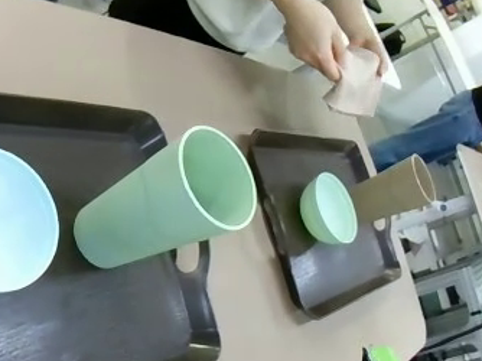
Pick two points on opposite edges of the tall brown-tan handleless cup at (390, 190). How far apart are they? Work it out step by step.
True size ~ 6.9 cm
Endpoints: (382, 173), (401, 211)
Size in the image = sqrt((401 - 382)**2 + (211 - 173)**2) = 42 px
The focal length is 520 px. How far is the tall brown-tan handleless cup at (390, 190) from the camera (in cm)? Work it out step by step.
Depth = focal length * true size / size in the image = 520 * 6.9 / 42 = 85.4 cm
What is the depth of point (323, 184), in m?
0.81
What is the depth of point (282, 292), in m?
0.80
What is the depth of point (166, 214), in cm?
41.2
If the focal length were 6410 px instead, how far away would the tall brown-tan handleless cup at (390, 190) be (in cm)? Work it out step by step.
Depth = focal length * true size / size in the image = 6410 * 6.9 / 42 = 1053.1 cm
